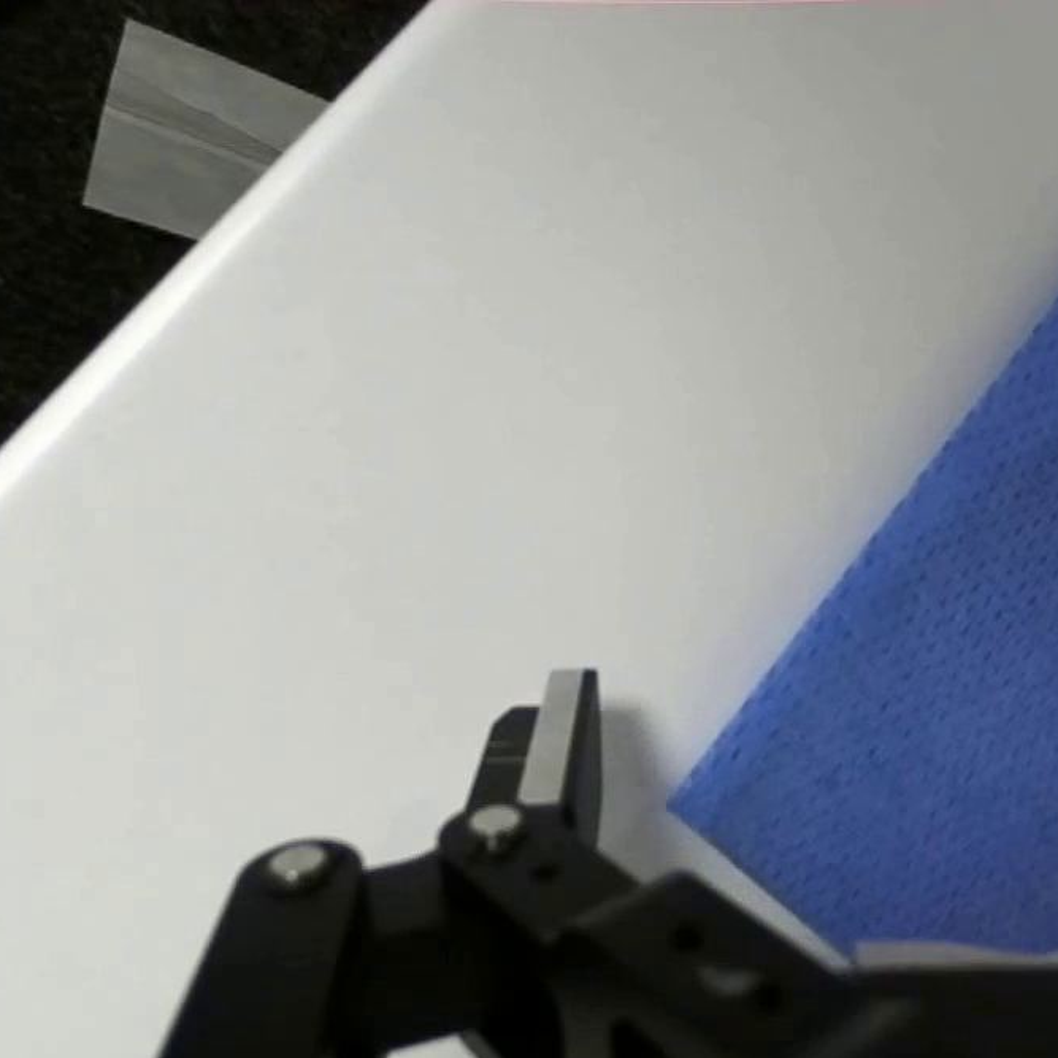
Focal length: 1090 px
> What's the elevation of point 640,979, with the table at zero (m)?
0.082
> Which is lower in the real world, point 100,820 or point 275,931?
point 100,820
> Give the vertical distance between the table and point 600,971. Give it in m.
0.076
